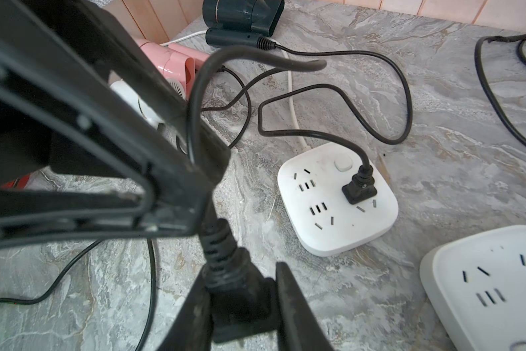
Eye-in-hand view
Q1. To move the view from the free strip at pixel (506, 325) over to the black plug at pixel (240, 308), should the camera pan left or right?
A1. Left.

Q2. If the two objects switched spots, which would shift right in the camera's view, the free strip at pixel (506, 325) or the black plug at pixel (240, 308)?
A2. The black plug.

Q3. Would the used strip at pixel (337, 238) lead if the black plug at pixel (240, 308) and the used strip at pixel (337, 238) got reeled in toward the camera together?
A3. No.

Q4. If the seated plug at pixel (358, 189) gets towed away from the middle of the image, which side goes last, right or left?
A4. Left.

